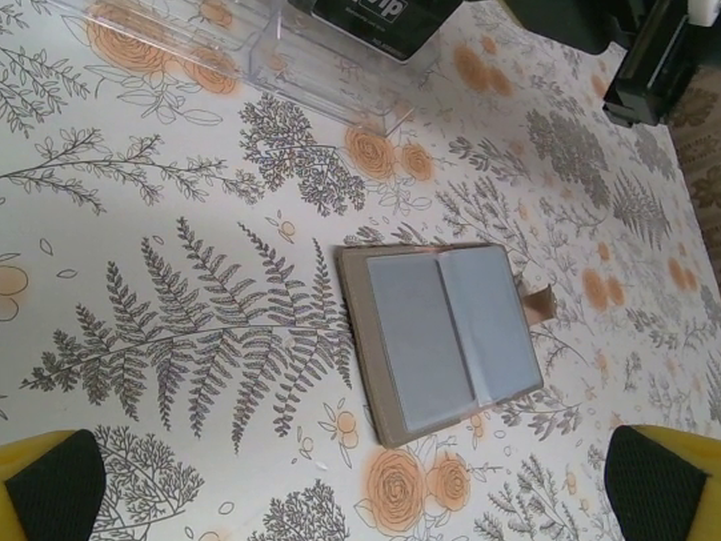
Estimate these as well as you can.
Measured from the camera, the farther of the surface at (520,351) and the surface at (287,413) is the surface at (520,351).
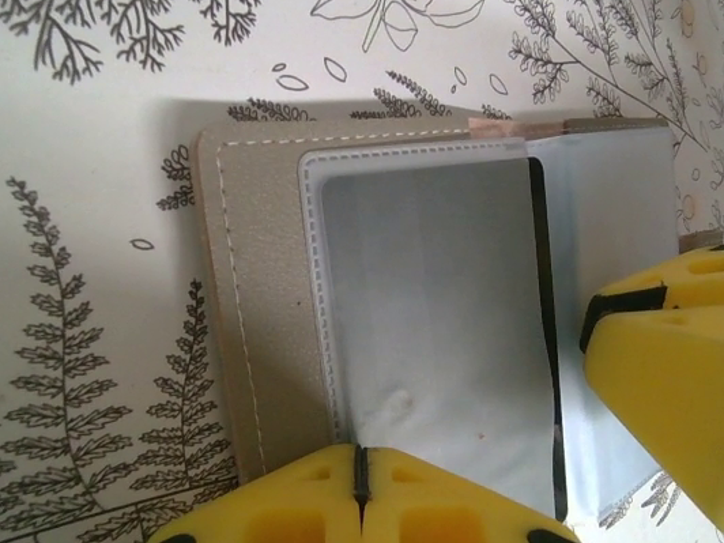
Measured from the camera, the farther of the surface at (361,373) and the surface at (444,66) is the surface at (444,66).
